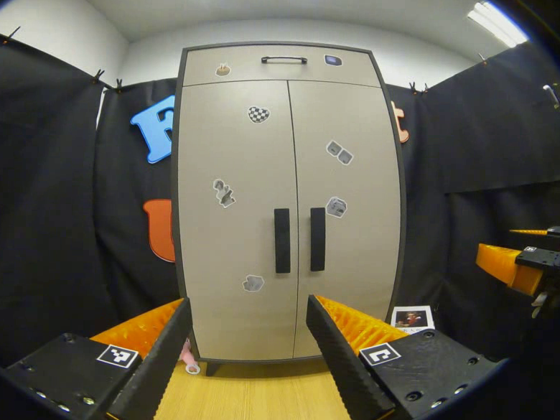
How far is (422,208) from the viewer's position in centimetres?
72.6

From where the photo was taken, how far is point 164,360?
81 millimetres

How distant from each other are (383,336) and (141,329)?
0.127 meters

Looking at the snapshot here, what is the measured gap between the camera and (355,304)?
473 mm

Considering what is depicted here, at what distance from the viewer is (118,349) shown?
6.5cm

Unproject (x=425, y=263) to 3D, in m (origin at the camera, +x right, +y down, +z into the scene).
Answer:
(0.546, 0.229, 0.712)

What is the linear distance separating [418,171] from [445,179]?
0.381 feet

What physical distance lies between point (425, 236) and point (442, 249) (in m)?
0.103

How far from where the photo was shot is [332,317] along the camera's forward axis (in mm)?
123

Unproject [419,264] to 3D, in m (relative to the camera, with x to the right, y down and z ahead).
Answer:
(0.521, 0.230, 0.716)

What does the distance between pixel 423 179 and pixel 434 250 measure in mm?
294

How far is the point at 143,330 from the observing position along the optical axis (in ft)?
0.301

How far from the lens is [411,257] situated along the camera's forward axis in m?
0.726

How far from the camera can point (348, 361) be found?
3.00 inches

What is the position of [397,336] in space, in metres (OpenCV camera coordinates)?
(0.062, 0.072, 0.089)

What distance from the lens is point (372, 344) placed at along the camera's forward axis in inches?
3.40

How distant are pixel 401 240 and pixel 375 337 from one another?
0.436 m
